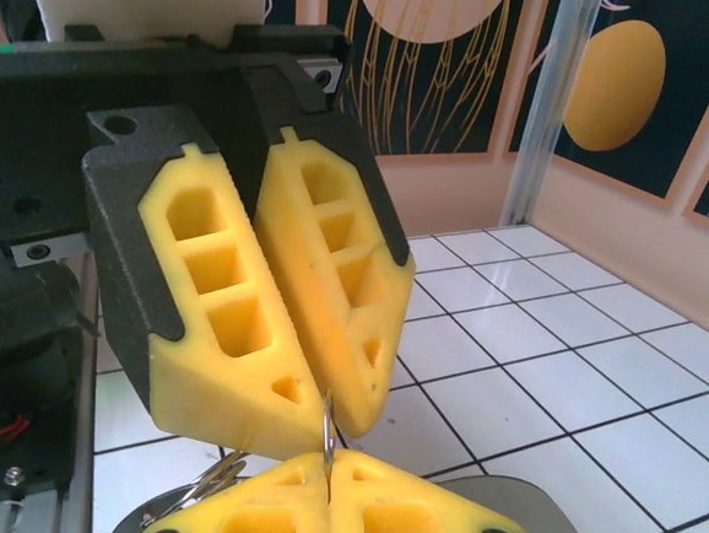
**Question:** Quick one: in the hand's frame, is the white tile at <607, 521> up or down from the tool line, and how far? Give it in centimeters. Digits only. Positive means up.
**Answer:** -24.1

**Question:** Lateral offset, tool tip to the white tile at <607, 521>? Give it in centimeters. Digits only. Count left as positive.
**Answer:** -21.8

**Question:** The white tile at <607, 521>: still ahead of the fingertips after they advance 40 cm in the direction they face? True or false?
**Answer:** false

